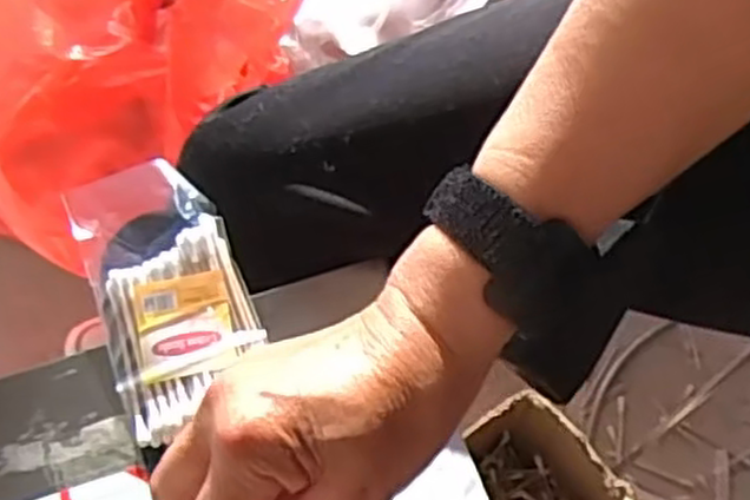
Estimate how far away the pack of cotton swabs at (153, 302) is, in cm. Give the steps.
Opposite edges: (75, 187), (168, 445)
Real span ~ 11.8 cm
Apparent span = sqrt((168 - 75)**2 + (445 - 187)**2) = 274 px
Focal length ~ 900 px
Distance = focal length * real span / apparent span = 900 * 11.8 / 274 = 38.8 cm
